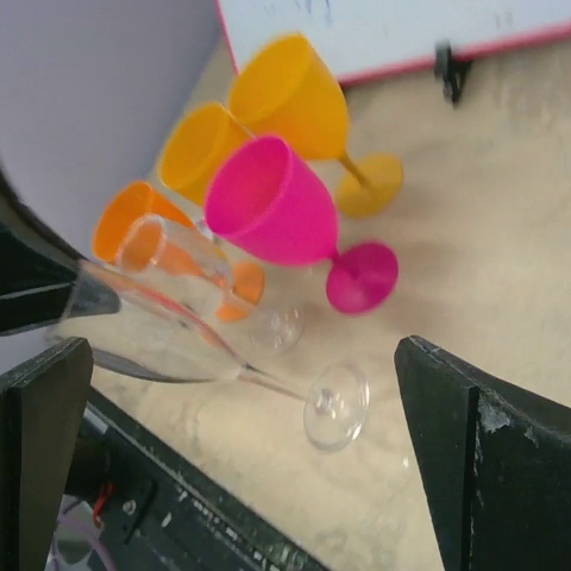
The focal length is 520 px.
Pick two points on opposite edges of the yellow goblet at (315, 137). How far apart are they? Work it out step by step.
True size ≈ 18.1 cm
Opposite edges: (255, 57), (372, 213)
Apparent size = √((372 - 255)² + (213 - 57)²) = 195 px
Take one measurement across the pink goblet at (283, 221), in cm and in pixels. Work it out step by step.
True size ≈ 18.2 cm
Opposite edges: (224, 162), (370, 308)
Apparent size = √((370 - 224)² + (308 - 162)²) = 206 px
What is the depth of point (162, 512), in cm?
52.0
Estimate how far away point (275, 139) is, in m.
0.369
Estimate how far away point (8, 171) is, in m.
0.739
